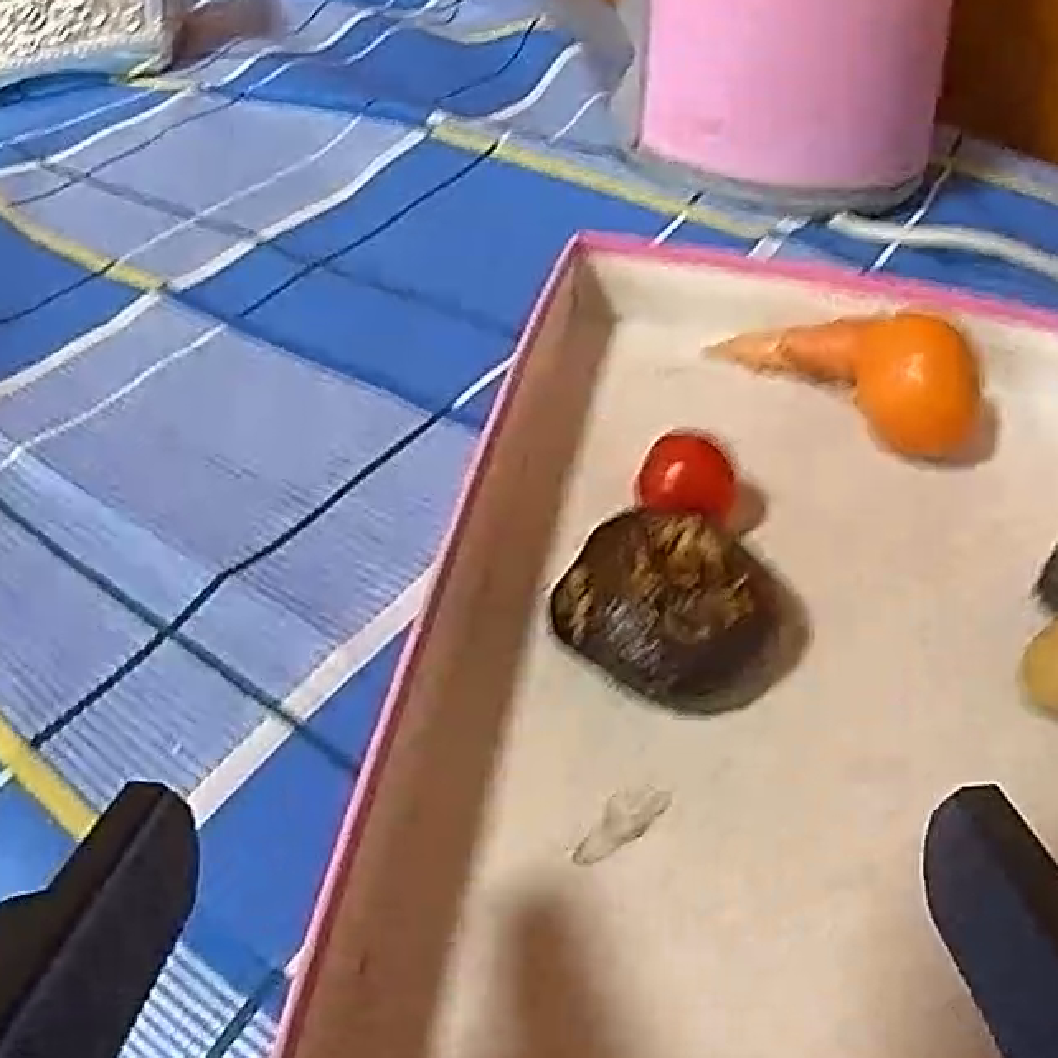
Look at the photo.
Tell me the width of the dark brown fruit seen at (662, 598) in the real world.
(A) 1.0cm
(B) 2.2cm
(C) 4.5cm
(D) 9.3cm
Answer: C
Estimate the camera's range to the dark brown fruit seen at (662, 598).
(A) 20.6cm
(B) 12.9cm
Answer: A
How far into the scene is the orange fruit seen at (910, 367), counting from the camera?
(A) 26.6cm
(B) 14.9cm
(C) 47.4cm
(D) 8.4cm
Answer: A
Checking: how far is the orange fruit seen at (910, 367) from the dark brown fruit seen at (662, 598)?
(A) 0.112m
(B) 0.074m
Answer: A
